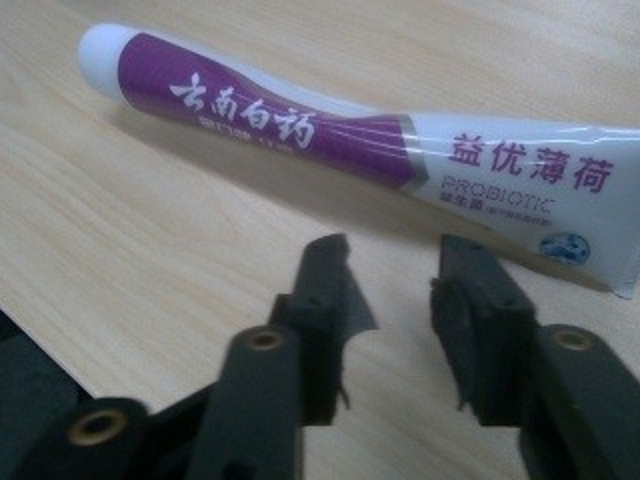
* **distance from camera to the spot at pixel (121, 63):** 151 millimetres
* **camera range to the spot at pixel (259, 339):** 72 millimetres
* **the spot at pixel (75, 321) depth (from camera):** 148 millimetres
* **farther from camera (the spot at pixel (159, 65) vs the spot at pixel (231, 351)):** the spot at pixel (159, 65)
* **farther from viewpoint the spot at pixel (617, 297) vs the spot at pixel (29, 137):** the spot at pixel (29, 137)
